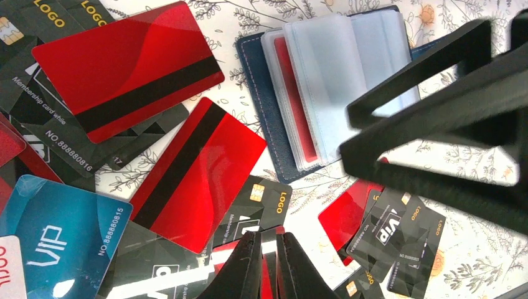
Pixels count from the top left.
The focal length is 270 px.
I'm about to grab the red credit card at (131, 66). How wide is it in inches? 2.1 inches
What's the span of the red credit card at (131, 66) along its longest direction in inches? 3.3 inches
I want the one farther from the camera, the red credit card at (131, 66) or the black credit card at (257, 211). The black credit card
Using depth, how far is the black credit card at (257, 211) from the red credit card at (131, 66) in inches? 4.7 inches
